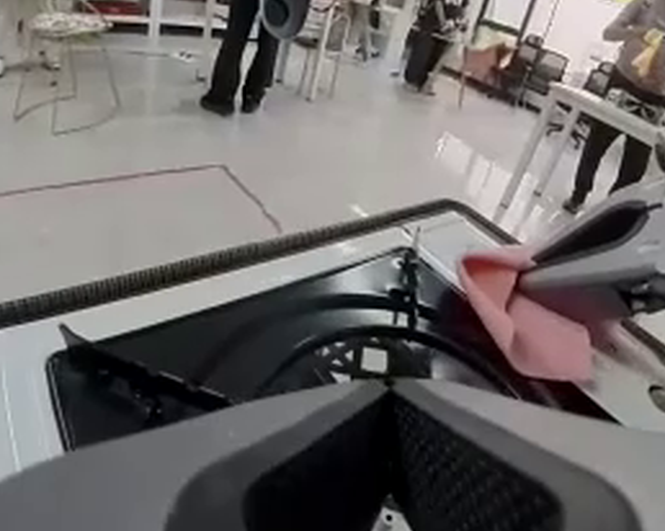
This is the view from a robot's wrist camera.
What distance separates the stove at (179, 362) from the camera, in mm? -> approximately 161 millimetres
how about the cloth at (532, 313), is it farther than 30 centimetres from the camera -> no
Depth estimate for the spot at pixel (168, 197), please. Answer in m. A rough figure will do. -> approximately 1.47 metres
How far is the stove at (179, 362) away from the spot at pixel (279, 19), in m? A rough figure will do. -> approximately 2.07 metres
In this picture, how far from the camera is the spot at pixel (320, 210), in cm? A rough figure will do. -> approximately 165 centimetres
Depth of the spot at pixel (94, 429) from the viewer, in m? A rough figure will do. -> approximately 0.13 metres
